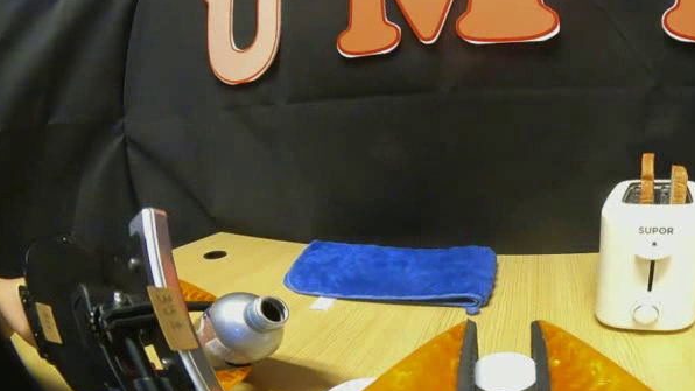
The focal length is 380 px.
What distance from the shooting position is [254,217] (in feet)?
2.86

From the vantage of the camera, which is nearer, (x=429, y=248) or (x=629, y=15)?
(x=629, y=15)

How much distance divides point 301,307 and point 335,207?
251 millimetres

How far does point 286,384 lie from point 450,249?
0.38 meters

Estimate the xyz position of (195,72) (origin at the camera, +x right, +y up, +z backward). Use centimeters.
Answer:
(-41.7, 31.9, -85.2)

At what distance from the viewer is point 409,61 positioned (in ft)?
1.79

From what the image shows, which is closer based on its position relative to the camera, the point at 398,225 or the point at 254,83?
the point at 398,225

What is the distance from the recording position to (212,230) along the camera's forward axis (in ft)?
3.29

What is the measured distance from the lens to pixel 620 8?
1.125ft

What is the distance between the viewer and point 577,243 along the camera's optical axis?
51.4 cm

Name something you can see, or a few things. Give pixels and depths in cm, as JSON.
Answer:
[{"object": "cream toaster", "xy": [653, 257], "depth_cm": 25.7}, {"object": "bottle", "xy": [246, 325], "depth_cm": 26.8}, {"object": "folded blue cloth", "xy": [391, 276], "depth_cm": 56.5}]

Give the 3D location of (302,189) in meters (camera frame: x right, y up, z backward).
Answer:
(-0.092, 0.012, -0.757)

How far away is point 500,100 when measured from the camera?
49.3cm

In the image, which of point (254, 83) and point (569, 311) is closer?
point (569, 311)

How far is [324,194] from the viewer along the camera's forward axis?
0.73 m

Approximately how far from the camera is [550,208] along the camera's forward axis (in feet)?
1.69

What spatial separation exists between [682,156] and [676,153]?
0.01 meters

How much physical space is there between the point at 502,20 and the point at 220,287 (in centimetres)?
68.2
